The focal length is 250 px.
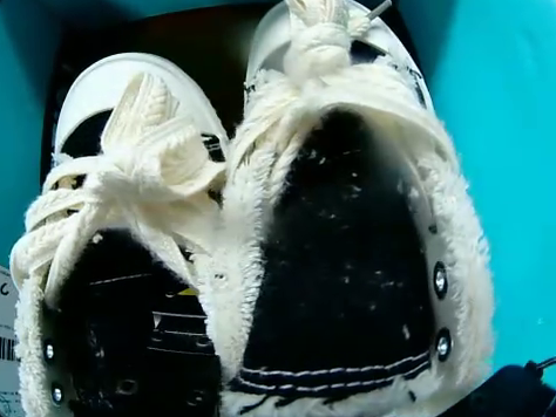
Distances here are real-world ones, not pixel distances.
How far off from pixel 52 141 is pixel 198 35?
0.13 meters

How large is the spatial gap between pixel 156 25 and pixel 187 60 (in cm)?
4.8

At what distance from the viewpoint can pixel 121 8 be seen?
0.11 metres

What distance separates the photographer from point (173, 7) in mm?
127

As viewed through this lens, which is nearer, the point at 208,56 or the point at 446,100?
the point at 446,100

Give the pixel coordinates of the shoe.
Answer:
(357, 221)

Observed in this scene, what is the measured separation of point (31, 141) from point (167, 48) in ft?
0.38

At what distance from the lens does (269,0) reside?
0.14 meters

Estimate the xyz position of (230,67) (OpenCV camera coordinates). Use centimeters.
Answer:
(-2.9, -9.2, 14.1)

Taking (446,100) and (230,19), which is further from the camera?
(230,19)

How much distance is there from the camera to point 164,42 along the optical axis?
135mm

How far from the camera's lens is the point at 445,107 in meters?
0.12

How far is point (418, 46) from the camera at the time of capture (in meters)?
0.13

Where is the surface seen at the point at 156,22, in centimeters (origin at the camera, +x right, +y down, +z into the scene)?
(-8.9, -14.2, 13.3)

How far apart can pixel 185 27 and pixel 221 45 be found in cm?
3.4

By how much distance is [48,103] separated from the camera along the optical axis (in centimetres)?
9.6

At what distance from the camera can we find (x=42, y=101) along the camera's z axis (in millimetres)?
90
